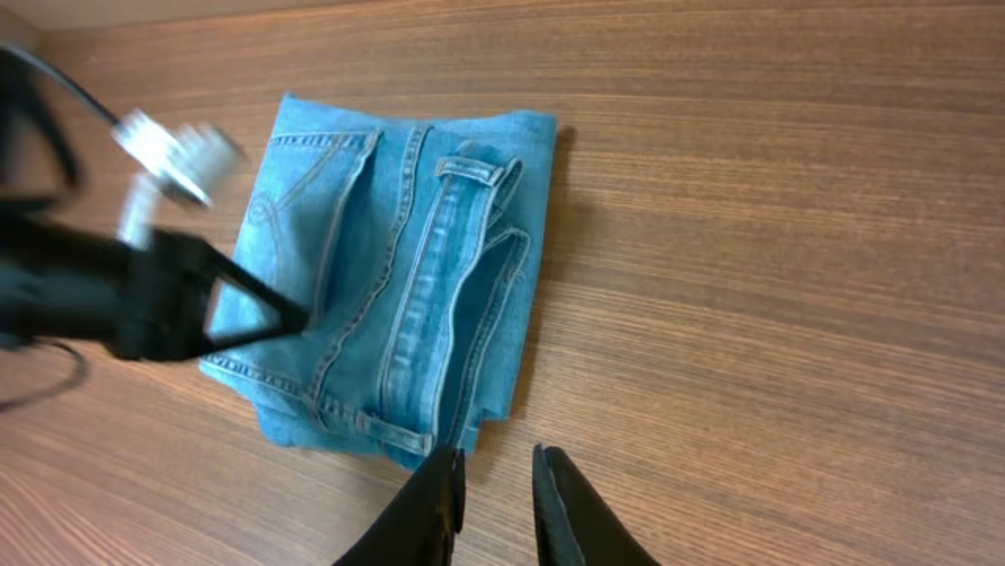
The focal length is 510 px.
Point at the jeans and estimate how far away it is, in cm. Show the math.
Position in the image: (393, 236)
Edges: (346, 451), (404, 119)
Size in the image = √((404 - 346)² + (451 - 119)²) = 337 px
Real size ≈ 24.4 cm
Depth = focal length · real size / size in the image = 510 · 24.4 / 337 = 36.9 cm
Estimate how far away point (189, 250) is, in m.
0.25
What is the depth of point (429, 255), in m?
0.33
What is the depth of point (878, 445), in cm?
24.4
